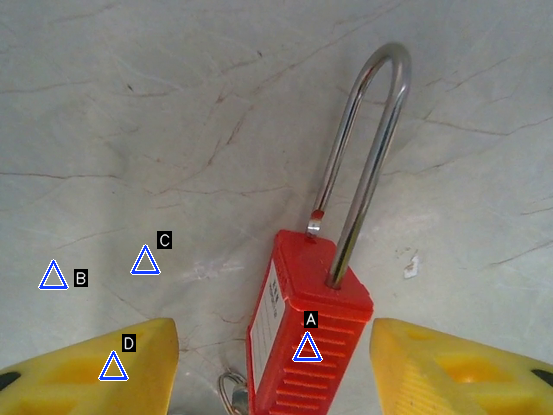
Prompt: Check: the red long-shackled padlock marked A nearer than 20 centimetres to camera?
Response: Yep.

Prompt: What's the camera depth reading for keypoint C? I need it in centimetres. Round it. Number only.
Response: 11

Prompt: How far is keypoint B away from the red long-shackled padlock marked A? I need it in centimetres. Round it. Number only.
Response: 8

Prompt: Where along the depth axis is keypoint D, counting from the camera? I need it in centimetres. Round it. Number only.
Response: 7

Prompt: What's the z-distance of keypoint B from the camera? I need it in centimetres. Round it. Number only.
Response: 11

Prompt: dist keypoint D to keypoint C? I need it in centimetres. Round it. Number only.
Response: 5

